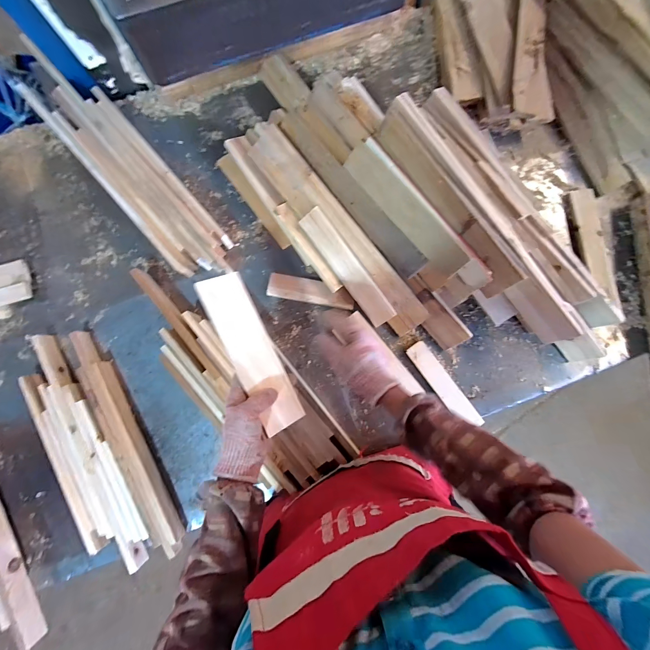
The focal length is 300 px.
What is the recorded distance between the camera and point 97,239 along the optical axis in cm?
68.2

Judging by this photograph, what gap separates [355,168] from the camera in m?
0.600

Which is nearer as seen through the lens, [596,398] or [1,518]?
[1,518]

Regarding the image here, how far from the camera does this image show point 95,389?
606 mm

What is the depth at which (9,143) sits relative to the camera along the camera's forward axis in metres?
0.690

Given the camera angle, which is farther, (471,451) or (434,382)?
(434,382)

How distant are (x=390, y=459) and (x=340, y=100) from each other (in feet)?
2.332

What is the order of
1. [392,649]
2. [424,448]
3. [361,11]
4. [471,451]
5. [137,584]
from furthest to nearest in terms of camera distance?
[137,584] → [361,11] → [424,448] → [471,451] → [392,649]

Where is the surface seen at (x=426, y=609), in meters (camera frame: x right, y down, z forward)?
(0.068, 0.191, 0.202)

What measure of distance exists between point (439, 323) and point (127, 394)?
0.692 m

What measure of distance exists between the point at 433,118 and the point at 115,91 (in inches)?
28.31

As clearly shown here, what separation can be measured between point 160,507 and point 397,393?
0.528m

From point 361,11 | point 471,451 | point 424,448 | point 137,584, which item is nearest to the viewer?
point 471,451

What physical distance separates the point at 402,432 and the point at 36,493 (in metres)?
0.757

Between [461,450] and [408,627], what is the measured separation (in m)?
0.215

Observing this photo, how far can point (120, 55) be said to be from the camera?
64.2 cm

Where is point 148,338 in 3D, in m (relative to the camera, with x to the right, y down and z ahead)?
(-0.392, 0.029, 0.666)

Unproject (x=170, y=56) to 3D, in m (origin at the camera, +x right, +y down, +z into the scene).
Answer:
(-0.270, -0.469, 0.522)

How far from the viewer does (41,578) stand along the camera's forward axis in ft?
1.998

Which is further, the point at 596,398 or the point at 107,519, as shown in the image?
the point at 596,398

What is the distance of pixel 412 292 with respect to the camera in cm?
64.0

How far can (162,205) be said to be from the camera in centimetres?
62.2

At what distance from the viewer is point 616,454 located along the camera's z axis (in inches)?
53.92
